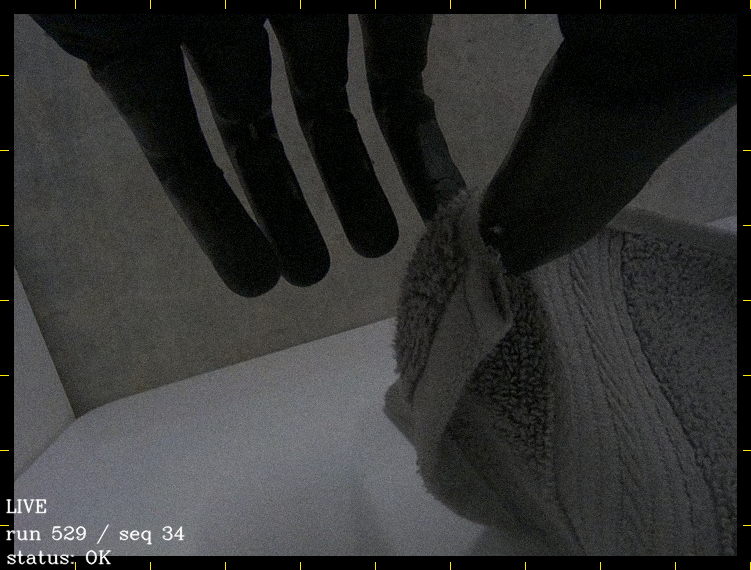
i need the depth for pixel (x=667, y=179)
I'd estimate 0.790 metres.
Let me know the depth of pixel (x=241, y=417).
Roughly 0.432 metres from the viewpoint.
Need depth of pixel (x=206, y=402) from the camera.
It's roughly 0.500 metres from the lens.
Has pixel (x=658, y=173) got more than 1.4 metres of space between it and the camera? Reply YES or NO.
NO
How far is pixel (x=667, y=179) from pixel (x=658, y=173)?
About 0.023 metres.
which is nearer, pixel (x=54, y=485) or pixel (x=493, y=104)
Pixel (x=54, y=485).
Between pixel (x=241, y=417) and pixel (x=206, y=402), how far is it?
I get 0.091 metres.
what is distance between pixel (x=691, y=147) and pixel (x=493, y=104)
Approximately 0.400 metres.
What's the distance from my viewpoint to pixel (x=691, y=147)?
0.793 metres from the camera.
